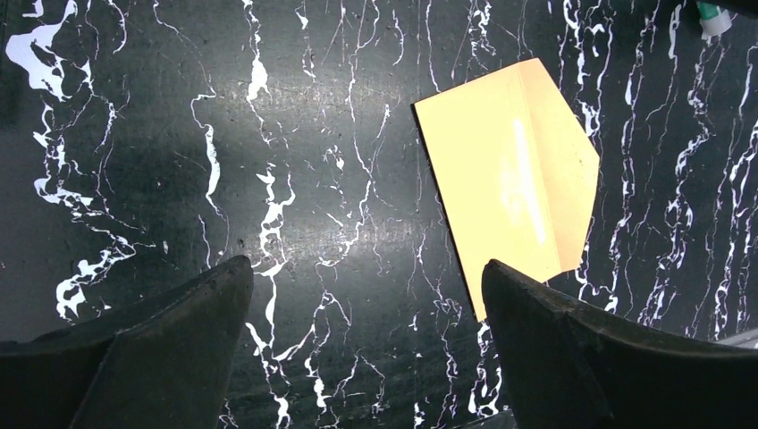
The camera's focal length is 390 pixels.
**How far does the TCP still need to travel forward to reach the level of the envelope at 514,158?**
18.9cm.

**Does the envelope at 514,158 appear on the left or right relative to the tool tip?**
Right.

